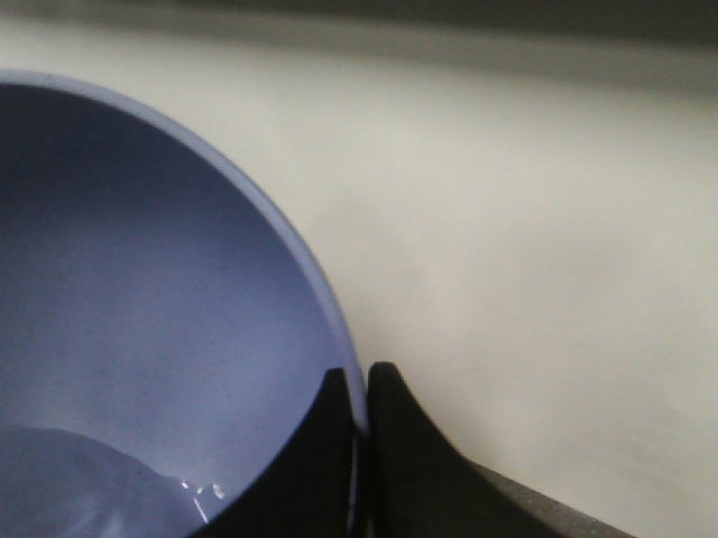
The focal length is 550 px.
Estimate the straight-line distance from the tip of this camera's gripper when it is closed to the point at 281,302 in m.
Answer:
0.04

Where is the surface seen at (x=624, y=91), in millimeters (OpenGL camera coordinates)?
(124, 79, -263)

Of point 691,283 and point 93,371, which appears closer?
point 93,371

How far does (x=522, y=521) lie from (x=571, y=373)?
285 millimetres

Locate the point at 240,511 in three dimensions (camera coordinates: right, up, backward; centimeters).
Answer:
(-1.5, -3.0, -6.6)

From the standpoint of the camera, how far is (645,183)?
272 mm

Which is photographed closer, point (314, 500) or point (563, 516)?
point (314, 500)

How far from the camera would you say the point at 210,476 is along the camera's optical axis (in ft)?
0.48

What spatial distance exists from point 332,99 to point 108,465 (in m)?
0.25

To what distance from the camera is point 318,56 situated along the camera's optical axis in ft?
1.09

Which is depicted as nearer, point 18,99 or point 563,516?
point 18,99

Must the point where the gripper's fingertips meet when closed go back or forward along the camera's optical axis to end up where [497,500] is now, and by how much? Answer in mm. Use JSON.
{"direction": "back", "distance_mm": 49}

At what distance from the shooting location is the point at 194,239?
143mm

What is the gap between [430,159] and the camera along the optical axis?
1.049 ft

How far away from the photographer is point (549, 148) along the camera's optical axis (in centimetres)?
28.7

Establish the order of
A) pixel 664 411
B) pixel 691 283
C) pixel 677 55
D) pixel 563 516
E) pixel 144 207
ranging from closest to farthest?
pixel 144 207 < pixel 677 55 < pixel 691 283 < pixel 664 411 < pixel 563 516

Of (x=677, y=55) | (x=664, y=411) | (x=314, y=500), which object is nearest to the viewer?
(x=314, y=500)

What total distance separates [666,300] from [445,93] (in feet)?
0.52

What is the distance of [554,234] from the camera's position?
0.30 metres

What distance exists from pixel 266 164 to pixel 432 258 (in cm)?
13.3

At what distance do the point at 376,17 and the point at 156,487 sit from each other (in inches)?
10.19

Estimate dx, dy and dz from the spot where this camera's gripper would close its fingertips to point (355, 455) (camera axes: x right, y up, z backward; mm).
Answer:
(-2, -3, 19)

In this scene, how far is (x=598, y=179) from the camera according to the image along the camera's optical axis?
11.06 inches

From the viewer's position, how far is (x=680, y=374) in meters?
0.29

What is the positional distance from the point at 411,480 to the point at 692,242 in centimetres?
25.3

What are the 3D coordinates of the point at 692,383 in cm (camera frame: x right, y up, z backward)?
(17.4, -6.7, -29.3)

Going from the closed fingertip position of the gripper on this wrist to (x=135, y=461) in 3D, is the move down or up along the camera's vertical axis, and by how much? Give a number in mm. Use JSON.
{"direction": "down", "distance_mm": 24}
